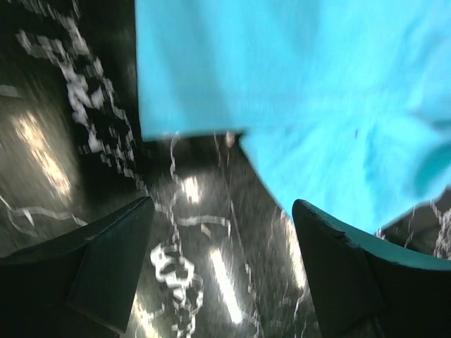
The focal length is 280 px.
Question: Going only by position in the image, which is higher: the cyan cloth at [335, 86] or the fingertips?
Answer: the cyan cloth at [335, 86]

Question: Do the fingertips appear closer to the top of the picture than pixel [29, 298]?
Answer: yes

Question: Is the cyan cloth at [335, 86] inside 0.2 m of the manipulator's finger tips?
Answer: yes

